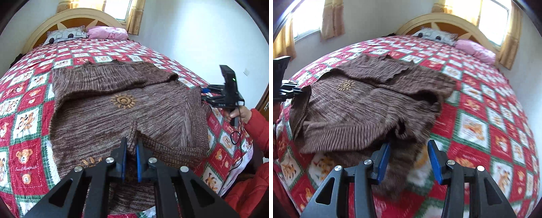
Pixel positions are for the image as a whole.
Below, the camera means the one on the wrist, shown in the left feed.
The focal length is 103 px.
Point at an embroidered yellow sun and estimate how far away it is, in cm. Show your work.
Location: (123, 101)
Edge pixels: (110, 101), (135, 102)
Size in pixels = √((135 − 110)² + (102 − 101)²) = 25 px
True size ≈ 5.5 cm
Distance from the camera = focal length × true size / size in pixels = 103 × 5.5 / 25 = 22.7 cm
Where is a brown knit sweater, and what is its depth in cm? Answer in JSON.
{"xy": [104, 117], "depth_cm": 18.1}
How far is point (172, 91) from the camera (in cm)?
29.8
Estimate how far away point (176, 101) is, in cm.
26.5
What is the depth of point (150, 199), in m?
0.097
